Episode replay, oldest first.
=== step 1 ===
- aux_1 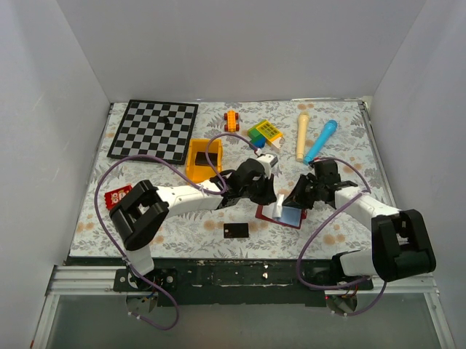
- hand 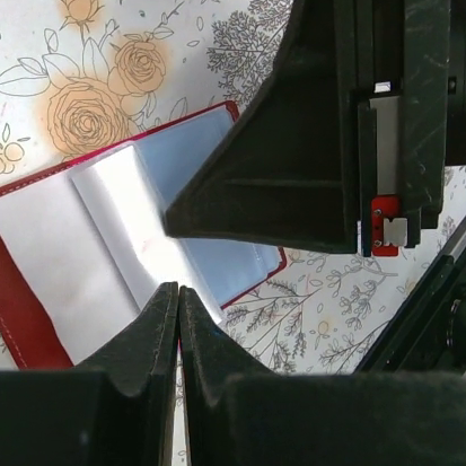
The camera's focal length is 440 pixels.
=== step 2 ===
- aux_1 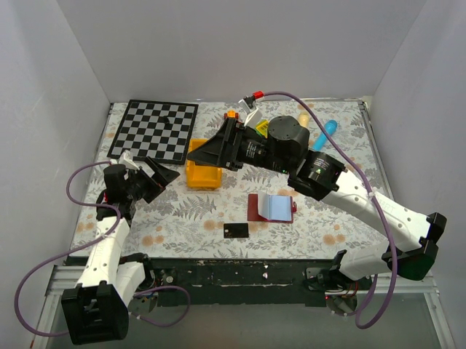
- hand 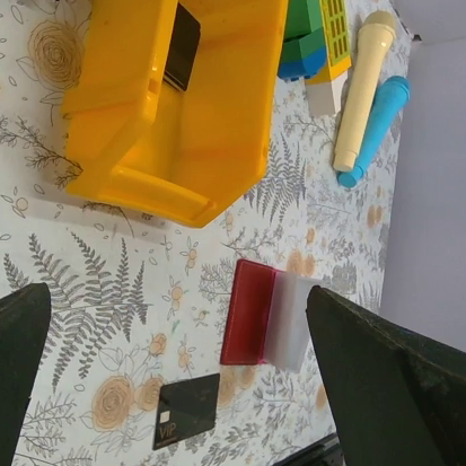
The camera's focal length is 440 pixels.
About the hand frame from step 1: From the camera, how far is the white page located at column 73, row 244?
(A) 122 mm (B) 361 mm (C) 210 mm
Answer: C
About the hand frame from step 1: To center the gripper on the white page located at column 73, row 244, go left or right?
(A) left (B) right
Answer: A
